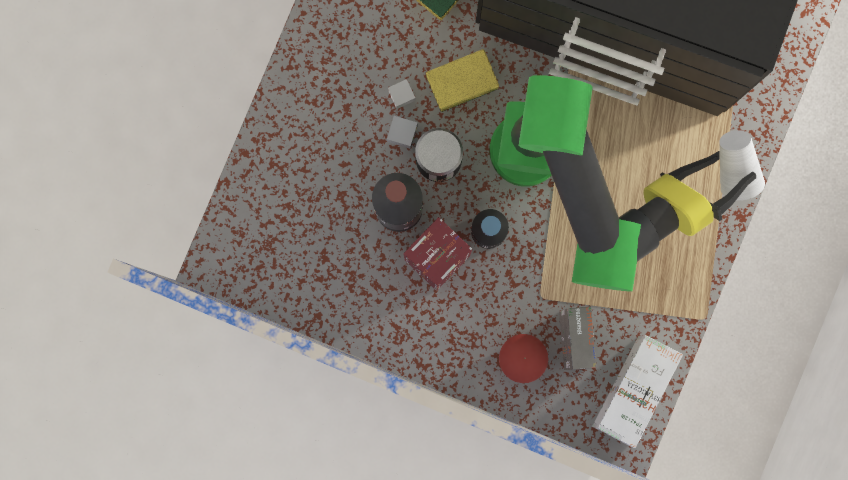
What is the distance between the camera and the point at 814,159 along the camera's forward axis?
13.058ft

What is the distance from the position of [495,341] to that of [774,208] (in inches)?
42.29

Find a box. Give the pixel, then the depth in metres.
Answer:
(577, 338), 2.928 metres

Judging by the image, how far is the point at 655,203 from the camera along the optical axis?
110.94 inches

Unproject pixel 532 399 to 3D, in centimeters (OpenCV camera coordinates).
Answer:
(17.2, 25.3, 310.4)

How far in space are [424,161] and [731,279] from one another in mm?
1150

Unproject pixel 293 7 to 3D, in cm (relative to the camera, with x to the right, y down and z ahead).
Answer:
(-21.0, -37.3, 314.6)

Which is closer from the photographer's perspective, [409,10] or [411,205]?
[411,205]

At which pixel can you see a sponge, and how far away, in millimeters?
[462, 80], 3105 millimeters

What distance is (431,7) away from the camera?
3.112 m

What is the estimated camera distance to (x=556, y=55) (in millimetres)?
3103

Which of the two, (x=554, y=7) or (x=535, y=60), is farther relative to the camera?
(x=535, y=60)

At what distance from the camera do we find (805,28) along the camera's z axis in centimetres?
314.2

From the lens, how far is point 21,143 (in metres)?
3.986

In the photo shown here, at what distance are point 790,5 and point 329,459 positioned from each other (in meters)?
1.614

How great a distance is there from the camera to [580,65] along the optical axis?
311.4cm

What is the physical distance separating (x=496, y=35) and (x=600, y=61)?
0.304 meters

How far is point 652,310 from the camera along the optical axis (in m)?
3.111

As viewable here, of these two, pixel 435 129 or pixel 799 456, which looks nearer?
pixel 435 129
